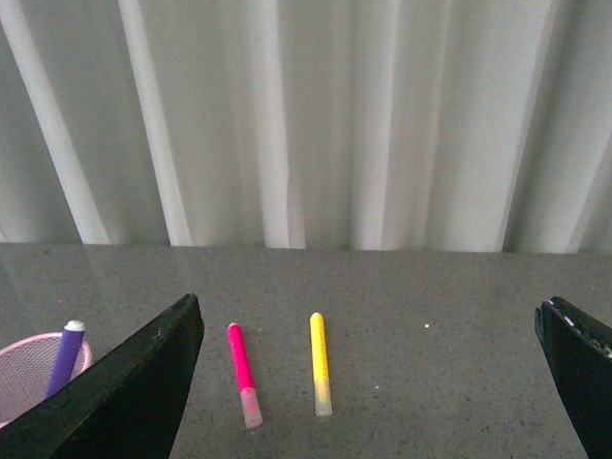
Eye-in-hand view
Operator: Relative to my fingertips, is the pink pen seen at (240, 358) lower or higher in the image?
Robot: The pink pen seen at (240, 358) is lower in the image.
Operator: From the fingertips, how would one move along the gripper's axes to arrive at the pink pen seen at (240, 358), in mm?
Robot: In the tool frame, the pink pen seen at (240, 358) is offset from the fingertips by 104 millimeters to the left, 283 millimeters down and 229 millimeters forward.
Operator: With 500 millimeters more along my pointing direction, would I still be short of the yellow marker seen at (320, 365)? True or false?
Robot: false
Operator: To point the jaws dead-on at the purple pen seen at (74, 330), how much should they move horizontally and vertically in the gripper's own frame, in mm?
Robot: To center the purple pen seen at (74, 330) on the tool axis, the gripper moves 211 millimeters to the left and 171 millimeters down.
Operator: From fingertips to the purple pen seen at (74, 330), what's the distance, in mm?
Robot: Right now, the purple pen seen at (74, 330) is 314 millimeters from the gripper tips.
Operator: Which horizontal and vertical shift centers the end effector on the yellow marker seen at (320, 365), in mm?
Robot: The horizontal and vertical correction to target the yellow marker seen at (320, 365) is 17 millimeters to the left and 283 millimeters down.
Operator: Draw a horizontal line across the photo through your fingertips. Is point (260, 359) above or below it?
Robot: In the photo, point (260, 359) is below the fingertips.
